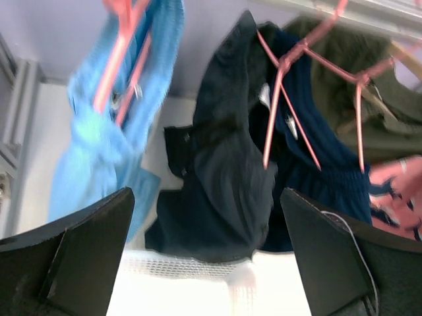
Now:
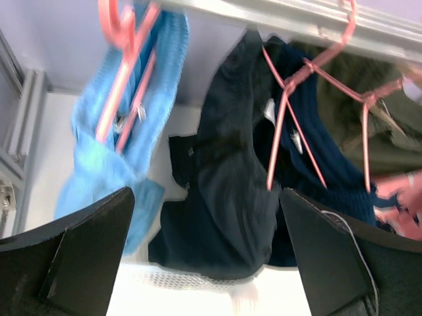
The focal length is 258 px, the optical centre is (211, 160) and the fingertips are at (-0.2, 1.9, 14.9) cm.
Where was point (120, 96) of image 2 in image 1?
[116, 73]
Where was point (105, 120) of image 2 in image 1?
[102, 92]
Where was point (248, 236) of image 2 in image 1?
[245, 214]
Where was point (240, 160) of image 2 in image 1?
[236, 141]
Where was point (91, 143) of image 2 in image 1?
[88, 112]
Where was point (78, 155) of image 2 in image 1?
[76, 124]
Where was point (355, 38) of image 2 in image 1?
[347, 12]
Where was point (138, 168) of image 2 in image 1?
[136, 143]
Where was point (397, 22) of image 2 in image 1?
out of view
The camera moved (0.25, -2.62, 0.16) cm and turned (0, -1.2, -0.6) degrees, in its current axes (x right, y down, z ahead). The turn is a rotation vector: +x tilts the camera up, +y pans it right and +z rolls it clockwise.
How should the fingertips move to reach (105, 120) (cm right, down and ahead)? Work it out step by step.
Same point in image 1: (102, 92)
Lens distortion: small
With the camera's turn undone = (102, 92) rotated by (0, 1.2, 0.6) degrees = (109, 91)
Shift in y = 91 − 120 = -29 px
Pixels from centre = 91 − 160 = -69 px
Depth = (focal length × move down − pixels from centre × move ahead) ÷ shift = (258 × (-2.62) − (-69) × 0.16) ÷ (-29) = (-675.96 − (-11.04)) ÷ (-29) = -664.92 ÷ (-29) = 22.9 cm
Right of the camera = (x − centre x) × depth ÷ focal length = (105 − 211) × 22.9 ÷ 258 = -9.4 cm
Down from the camera = (y − centre y) × depth ÷ focal length = (120 − 160) × 22.9 ÷ 258 = -3.6 cm
From the fingertips = (right, down, depth) − fingertips = (-9.4, -3.6, 22.9) − (-0.2, 1.9, 14.9) = (-9.2, -5.5, 8.0) cm
Between the fingers? no
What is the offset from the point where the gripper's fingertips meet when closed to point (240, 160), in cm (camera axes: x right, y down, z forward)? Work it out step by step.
Same point in image 1: (236, 141)
Lens distortion: small
With the camera's turn undone = (236, 141) rotated by (0, 1.2, 0.6) degrees = (242, 141)
Shift in y = 141 − 160 = -19 px
Pixels from centre = 141 − 160 = -19 px
Depth = (focal length × move down − pixels from centre × move ahead) ÷ shift = (258 × (-2.62) − (-19) × 0.16) ÷ (-19) = (-675.96 − (-3.04)) ÷ (-19) = -672.92 ÷ (-19) = 35.4 cm
Right of the camera = (x − centre x) × depth ÷ focal length = (240 − 211) × 35.4 ÷ 258 = 4.0 cm
Down from the camera = (y − centre y) × depth ÷ focal length = (160 − 160) × 35.4 ÷ 258 = 0.0 cm
From the fingertips = (right, down, depth) − fingertips = (4.0, 0.0, 35.4) − (-0.2, 1.9, 14.9) = (4.2, -1.9, 20.5) cm
Between the fingers? no
